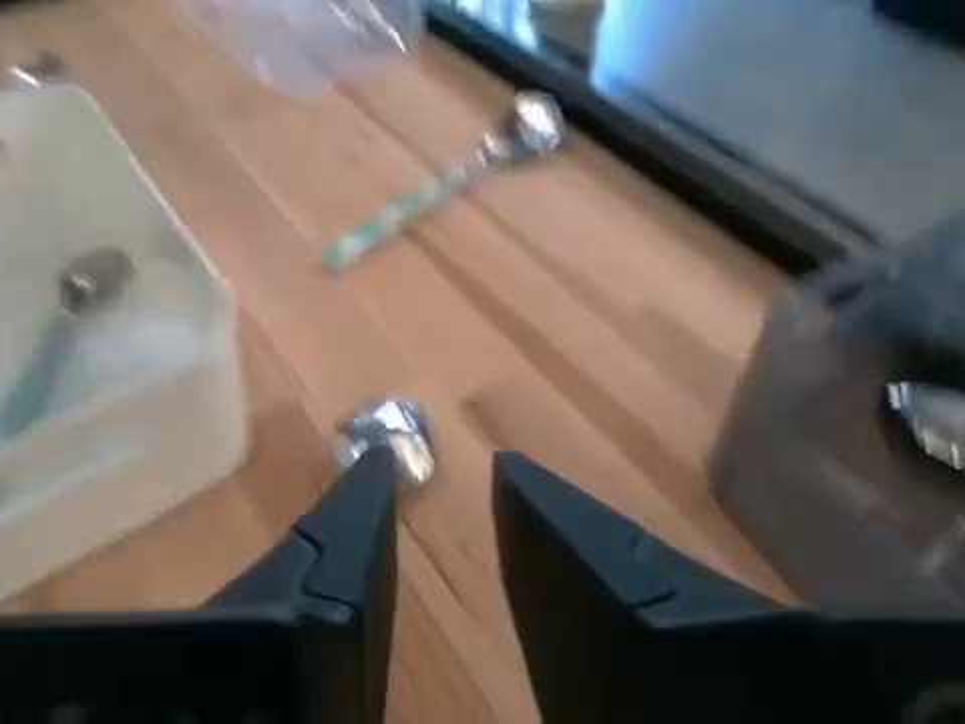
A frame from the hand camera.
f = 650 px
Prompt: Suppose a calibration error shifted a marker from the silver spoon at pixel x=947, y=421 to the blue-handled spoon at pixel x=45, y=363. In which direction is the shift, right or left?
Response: Left.

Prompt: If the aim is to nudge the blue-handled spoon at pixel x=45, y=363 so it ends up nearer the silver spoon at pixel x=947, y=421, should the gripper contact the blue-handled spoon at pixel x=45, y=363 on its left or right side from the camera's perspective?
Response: Left.

